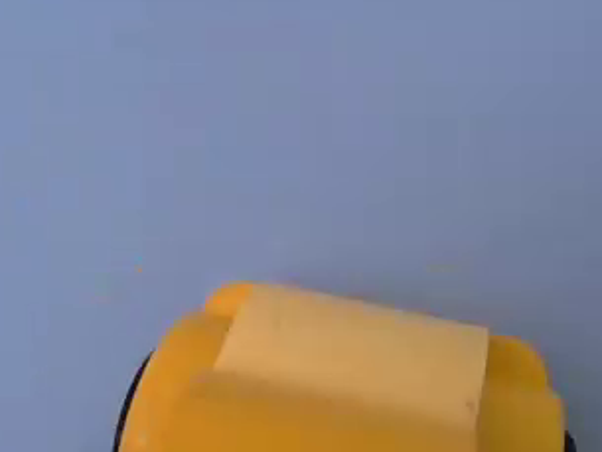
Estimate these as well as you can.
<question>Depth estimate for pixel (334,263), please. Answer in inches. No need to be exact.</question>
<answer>about 5in</answer>
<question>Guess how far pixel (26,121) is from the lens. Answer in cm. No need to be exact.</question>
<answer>about 15cm</answer>
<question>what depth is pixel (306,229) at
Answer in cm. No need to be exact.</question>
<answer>about 14cm</answer>
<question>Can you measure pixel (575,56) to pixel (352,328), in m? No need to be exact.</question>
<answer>about 0.07m</answer>
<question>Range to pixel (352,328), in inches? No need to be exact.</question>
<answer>about 4in</answer>
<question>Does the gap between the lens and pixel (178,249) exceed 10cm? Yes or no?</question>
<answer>yes</answer>
